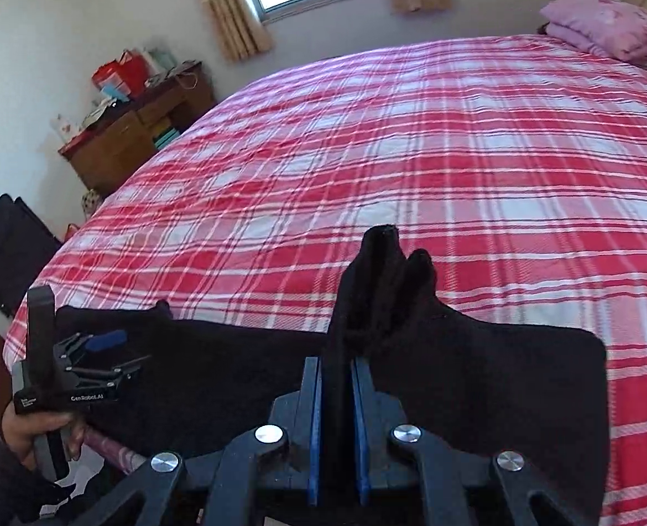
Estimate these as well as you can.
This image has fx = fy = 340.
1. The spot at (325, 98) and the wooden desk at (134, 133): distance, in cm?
163.1 cm
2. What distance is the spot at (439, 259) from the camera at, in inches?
11.9 in
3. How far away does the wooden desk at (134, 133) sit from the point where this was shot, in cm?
183.1 cm
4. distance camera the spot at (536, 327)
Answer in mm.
196 mm
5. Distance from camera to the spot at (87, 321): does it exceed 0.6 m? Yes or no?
no
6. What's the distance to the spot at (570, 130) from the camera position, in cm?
40.0 cm
